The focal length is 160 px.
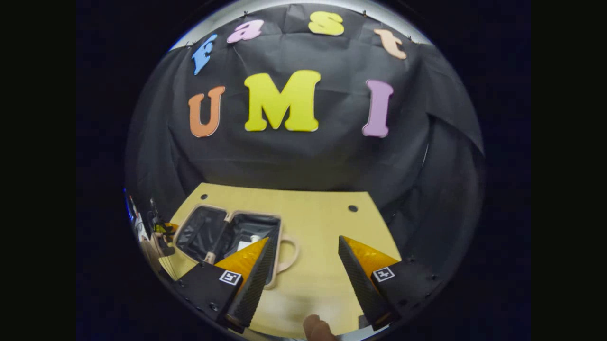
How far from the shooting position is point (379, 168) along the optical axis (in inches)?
29.38

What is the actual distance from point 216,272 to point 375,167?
32.37 inches

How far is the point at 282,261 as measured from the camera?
47.6 cm

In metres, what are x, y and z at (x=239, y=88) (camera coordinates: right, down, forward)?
(-0.300, -0.536, 0.583)

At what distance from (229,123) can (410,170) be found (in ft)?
3.390

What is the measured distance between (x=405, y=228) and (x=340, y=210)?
0.639 meters

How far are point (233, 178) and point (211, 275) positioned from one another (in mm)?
865

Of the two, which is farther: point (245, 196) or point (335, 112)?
point (245, 196)

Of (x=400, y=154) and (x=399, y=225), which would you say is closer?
(x=400, y=154)

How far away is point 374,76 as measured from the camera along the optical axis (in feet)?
1.573

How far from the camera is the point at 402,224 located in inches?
36.83

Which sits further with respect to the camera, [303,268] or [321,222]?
[321,222]

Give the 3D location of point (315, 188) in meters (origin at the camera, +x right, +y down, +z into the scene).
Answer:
(0.080, 0.019, 0.846)

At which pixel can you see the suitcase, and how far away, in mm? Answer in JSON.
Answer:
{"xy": [227, 232], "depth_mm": 499}

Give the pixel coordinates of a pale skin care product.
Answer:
(242, 243)

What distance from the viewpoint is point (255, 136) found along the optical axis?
0.711 m

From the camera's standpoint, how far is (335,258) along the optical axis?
0.485 m

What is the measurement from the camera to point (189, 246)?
1.341ft

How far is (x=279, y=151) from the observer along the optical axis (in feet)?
2.429
